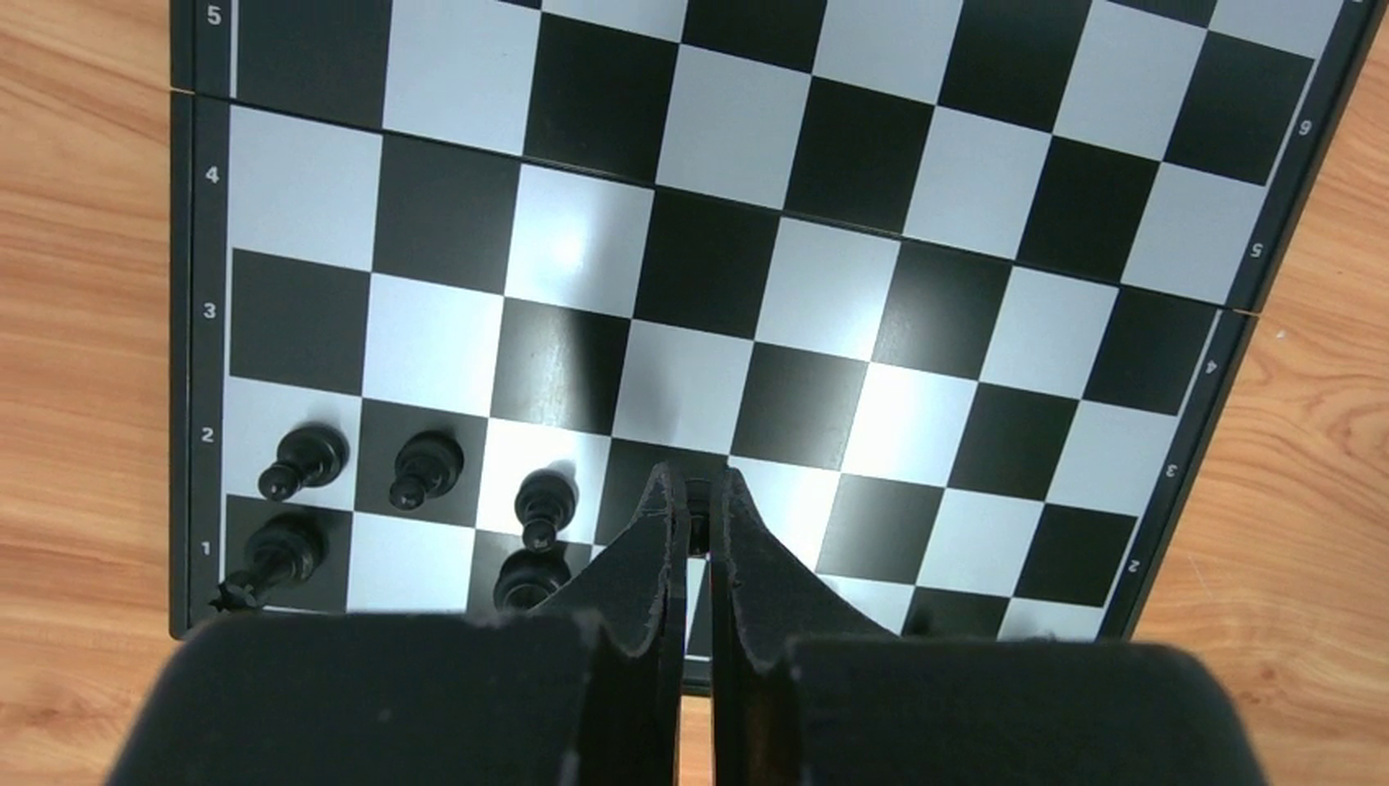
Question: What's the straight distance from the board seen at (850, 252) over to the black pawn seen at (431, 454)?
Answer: Estimated: 11.6cm.

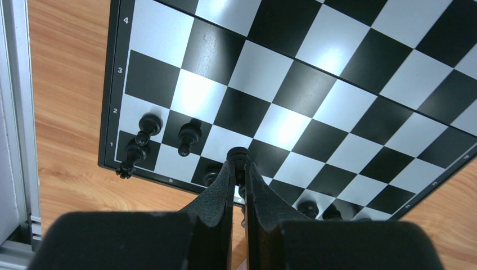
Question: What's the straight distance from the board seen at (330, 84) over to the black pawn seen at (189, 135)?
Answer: Estimated: 10.1cm.

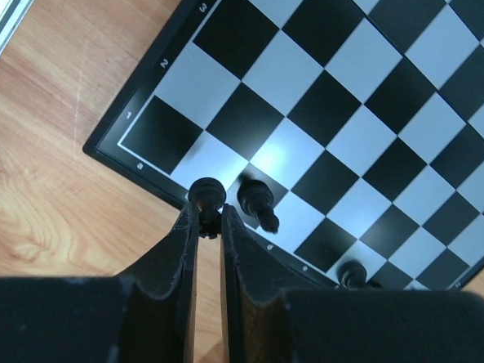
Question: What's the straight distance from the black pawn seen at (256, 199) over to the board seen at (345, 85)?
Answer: Estimated: 7.8cm.

